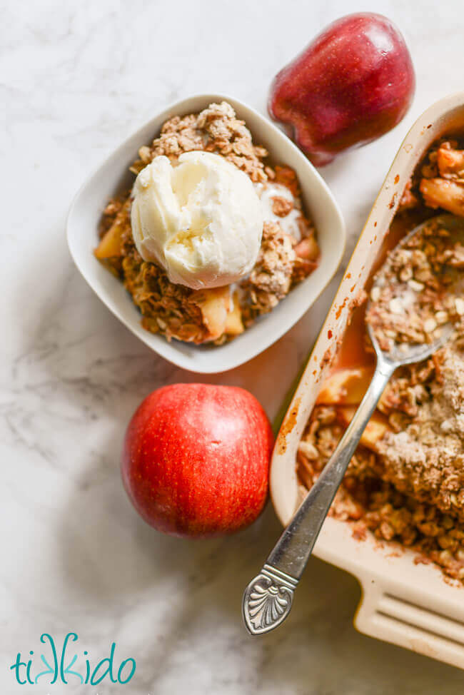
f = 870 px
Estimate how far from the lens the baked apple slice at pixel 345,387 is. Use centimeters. 44.2 cm
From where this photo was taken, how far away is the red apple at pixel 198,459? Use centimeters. 41.0 cm
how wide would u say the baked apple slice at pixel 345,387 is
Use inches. 0.8 in
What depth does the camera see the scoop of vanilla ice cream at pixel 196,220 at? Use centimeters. 39.4 cm
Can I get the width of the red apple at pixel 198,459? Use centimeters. 7.3 cm
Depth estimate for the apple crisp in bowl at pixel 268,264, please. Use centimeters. 42.0 cm
